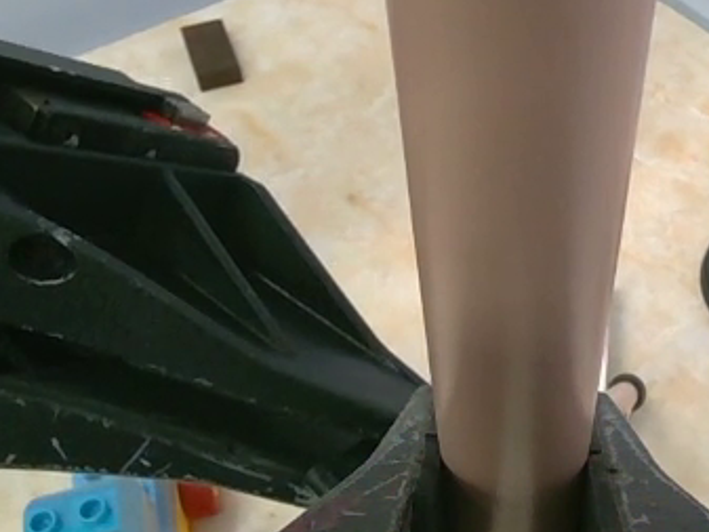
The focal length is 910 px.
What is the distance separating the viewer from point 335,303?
0.185 metres

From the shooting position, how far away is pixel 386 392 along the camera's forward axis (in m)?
0.167

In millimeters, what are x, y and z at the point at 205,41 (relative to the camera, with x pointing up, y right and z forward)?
(158, -101, 679)

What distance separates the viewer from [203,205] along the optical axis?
0.185 m

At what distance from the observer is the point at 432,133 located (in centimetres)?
7.4

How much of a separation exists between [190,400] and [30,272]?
1.45 inches

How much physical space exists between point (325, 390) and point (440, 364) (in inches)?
2.64

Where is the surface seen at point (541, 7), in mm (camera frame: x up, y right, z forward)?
(18, 13, 62)

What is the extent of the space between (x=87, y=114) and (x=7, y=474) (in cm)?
35.7

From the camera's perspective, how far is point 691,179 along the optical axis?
562 mm

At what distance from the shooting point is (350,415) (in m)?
0.164

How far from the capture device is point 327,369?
0.166 metres

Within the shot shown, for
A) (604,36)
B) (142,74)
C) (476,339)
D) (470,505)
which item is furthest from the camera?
(142,74)

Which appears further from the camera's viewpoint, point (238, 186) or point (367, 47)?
point (367, 47)

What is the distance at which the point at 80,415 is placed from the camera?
16.3 centimetres

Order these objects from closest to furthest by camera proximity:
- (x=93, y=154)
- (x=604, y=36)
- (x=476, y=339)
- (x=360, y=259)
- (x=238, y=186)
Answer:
1. (x=604, y=36)
2. (x=476, y=339)
3. (x=93, y=154)
4. (x=238, y=186)
5. (x=360, y=259)

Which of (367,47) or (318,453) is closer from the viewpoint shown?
(318,453)

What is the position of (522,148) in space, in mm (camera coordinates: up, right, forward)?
(9, 13, 70)

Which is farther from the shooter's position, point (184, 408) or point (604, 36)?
point (184, 408)

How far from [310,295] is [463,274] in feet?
0.346

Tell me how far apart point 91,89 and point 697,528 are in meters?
0.146

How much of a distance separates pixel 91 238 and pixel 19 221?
0.072 feet

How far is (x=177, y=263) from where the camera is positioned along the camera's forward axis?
0.171 metres
